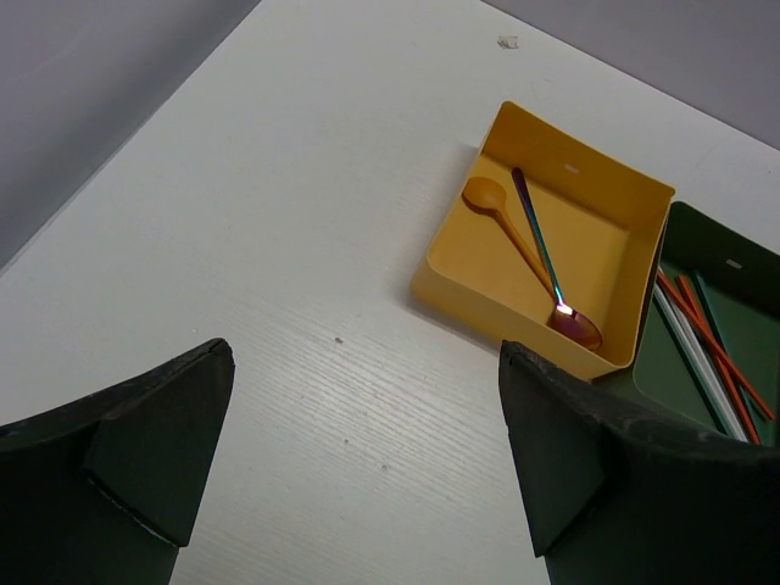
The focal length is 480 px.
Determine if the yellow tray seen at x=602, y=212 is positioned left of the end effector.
no
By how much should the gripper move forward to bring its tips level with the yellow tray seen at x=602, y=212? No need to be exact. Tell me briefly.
It's 30 cm.
